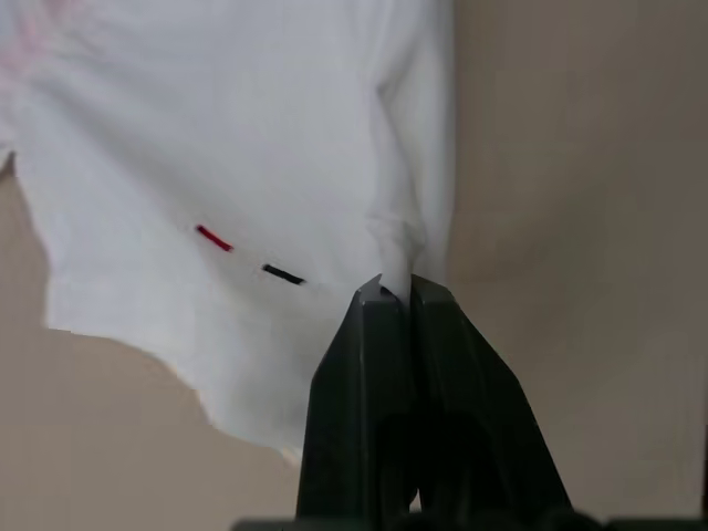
How much is the distance from the spot at x=386, y=375 to the spot at x=146, y=344 in mm? A rough figure will do.
135 mm.
Distance from the spot at x=137, y=127 to the spot at x=86, y=43 in mm? A rough figure will do.
44 mm.
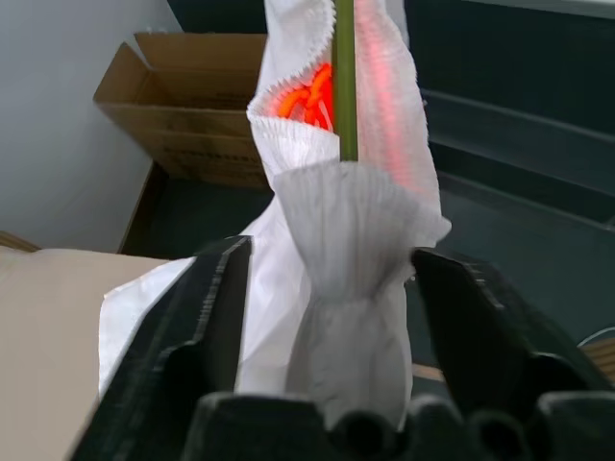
How much is the distance from the spot at x=523, y=373 to the spot at x=328, y=206 in mm? A rough figure will do.
51 mm.
Distance from the spot at x=288, y=102 to the spot at x=81, y=448 in mm? A rough figure will do.
122 mm.
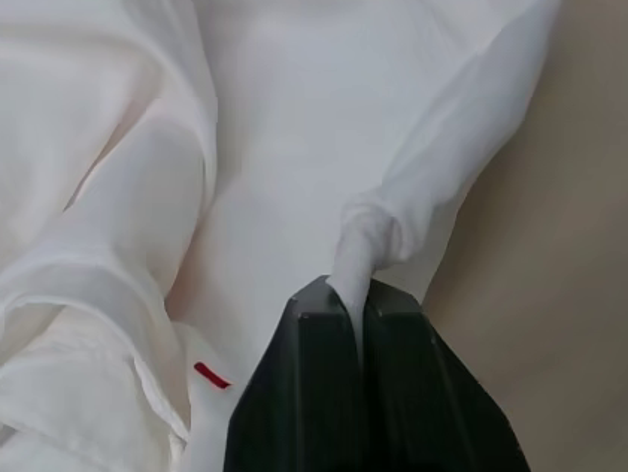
How much is the distance from the spot at x=263, y=130 to the spot at x=9, y=229 in mm? A rough figure will do.
103 mm.
Distance from the spot at x=123, y=266 to the spot at x=42, y=66 in mm? A rough figure will do.
107 mm.
